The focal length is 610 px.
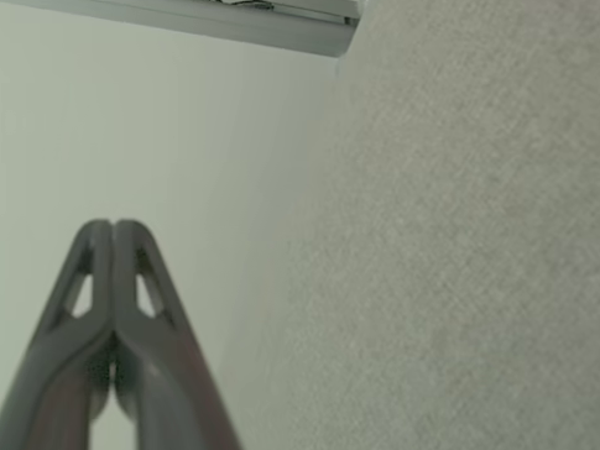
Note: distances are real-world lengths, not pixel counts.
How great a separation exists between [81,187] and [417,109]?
21.68 inches

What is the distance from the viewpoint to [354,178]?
1.138 ft

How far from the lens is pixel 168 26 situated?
2.109 feet

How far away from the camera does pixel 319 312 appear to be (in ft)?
1.17

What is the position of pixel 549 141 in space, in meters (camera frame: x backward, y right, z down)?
(-0.219, 0.076, -0.027)

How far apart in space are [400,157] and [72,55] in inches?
18.46

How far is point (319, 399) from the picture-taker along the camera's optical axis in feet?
1.10

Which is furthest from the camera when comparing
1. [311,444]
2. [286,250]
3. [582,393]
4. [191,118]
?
[191,118]

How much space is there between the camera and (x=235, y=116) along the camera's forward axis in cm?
72.6

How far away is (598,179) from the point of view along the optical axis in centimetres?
20.0

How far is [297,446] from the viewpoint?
350mm

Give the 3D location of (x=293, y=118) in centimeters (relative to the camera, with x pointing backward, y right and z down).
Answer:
(-74.7, -0.9, -12.8)

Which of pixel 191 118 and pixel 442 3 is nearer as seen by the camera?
pixel 442 3

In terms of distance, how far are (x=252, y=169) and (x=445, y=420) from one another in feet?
1.85

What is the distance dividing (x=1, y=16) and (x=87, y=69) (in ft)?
0.36

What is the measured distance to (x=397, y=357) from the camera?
0.905ft

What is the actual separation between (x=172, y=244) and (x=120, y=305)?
29.75 inches

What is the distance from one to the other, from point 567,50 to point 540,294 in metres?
0.08

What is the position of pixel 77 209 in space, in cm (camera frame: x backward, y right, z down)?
(-75.3, -28.5, -2.0)

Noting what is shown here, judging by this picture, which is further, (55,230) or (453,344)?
(55,230)

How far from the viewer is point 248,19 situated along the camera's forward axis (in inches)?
26.07

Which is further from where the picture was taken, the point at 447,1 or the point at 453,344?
the point at 447,1

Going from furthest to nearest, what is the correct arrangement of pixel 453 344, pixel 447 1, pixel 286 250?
pixel 286 250, pixel 447 1, pixel 453 344
